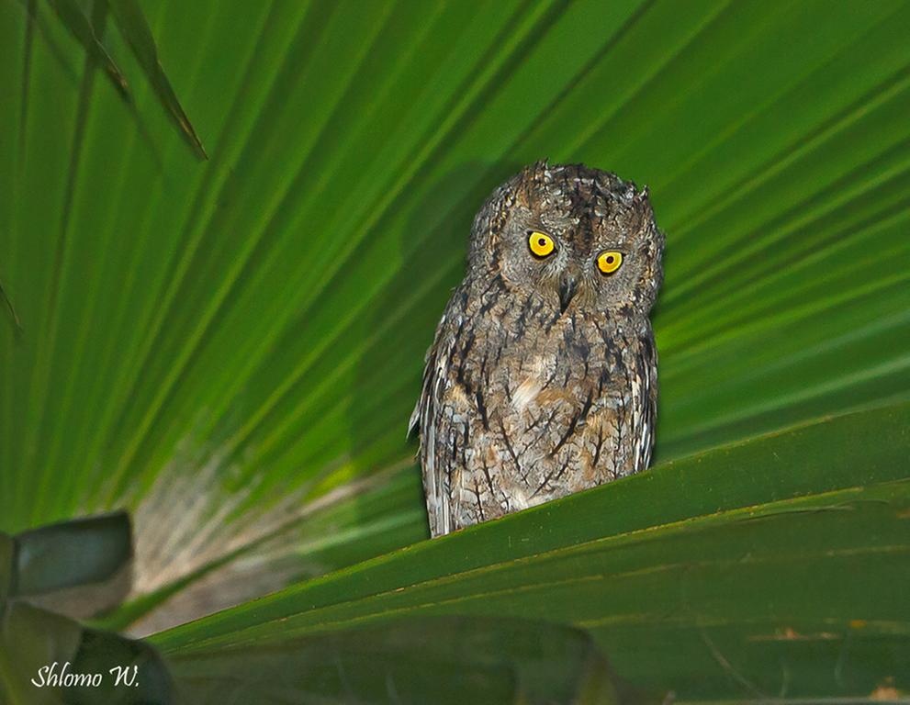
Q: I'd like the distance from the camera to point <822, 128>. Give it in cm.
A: 42.7 cm
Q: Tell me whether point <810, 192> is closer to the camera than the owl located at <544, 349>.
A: Yes
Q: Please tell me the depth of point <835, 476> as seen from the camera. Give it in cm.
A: 28.2 cm
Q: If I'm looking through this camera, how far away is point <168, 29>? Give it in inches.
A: 16.2 in
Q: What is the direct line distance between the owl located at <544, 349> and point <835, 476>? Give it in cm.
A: 31.6 cm
